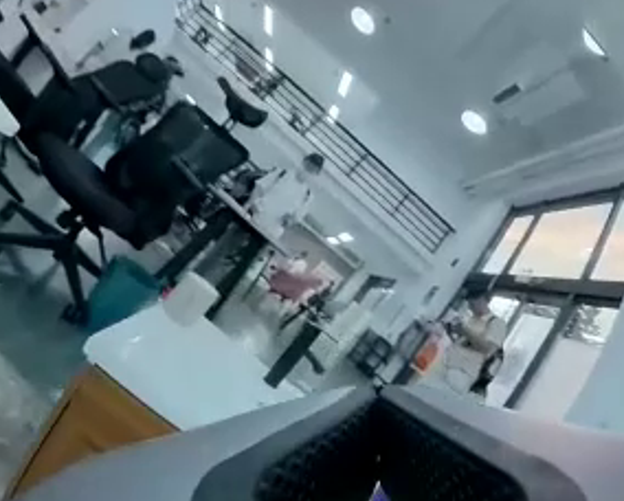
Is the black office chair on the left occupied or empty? Empty.
Let me know the depth of point (497, 280). 5.23m
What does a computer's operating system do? It manages the computer's hardware and lets other programs run on it.
How far away does the point at pixel (99, 427) sit from the point where this was shot? 0.44m
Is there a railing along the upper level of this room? Yes, a dark one.
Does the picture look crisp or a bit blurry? A bit blurry.
